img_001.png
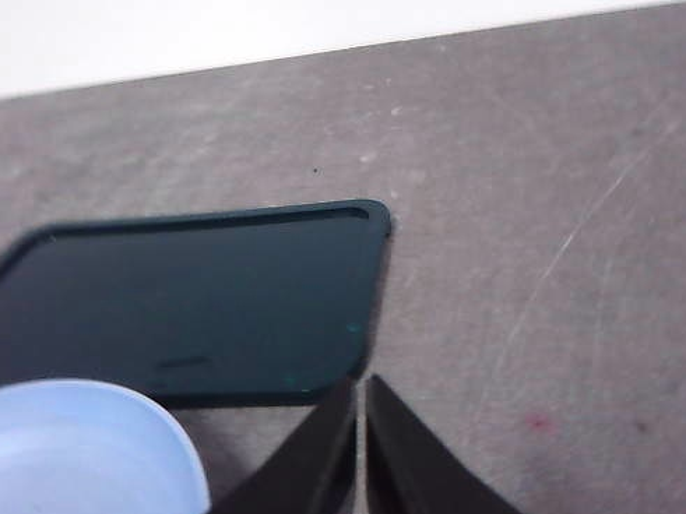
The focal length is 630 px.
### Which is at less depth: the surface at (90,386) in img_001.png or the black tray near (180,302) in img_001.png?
the surface at (90,386) in img_001.png

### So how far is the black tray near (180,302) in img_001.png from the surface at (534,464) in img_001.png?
~20.8 centimetres

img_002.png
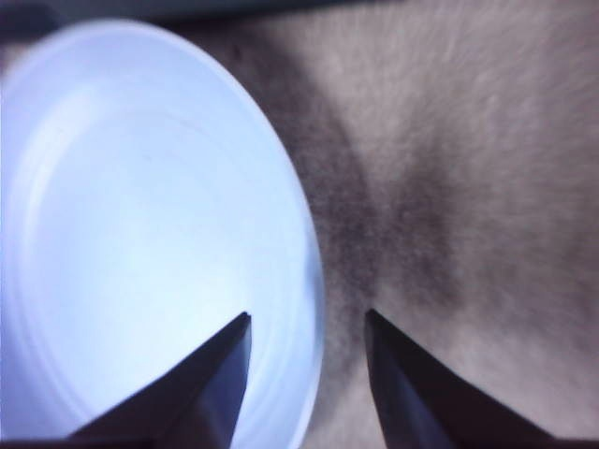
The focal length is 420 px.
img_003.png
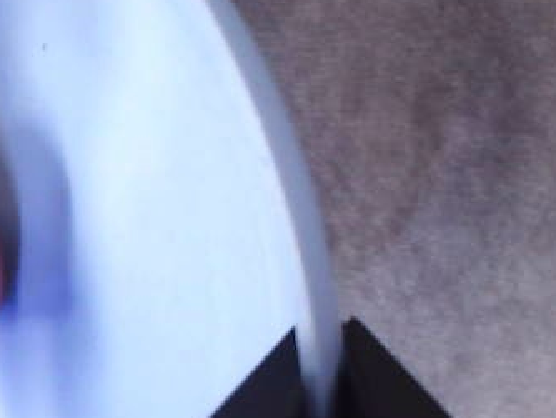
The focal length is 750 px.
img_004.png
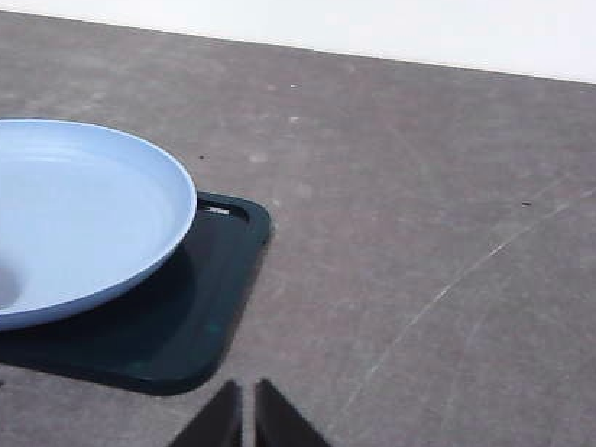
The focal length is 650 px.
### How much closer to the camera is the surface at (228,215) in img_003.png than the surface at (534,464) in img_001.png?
10.2 centimetres

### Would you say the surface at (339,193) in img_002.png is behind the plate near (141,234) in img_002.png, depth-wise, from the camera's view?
nope

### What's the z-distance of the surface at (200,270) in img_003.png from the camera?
~14.7 centimetres

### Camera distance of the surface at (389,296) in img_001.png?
~33.5 centimetres

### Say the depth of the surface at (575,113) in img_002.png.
~11.7 centimetres

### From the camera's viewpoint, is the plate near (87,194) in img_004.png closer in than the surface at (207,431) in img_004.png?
nope

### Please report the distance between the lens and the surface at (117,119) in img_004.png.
~51.7 centimetres

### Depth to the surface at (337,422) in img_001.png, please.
~10.1 centimetres

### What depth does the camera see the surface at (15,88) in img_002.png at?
~18.6 centimetres

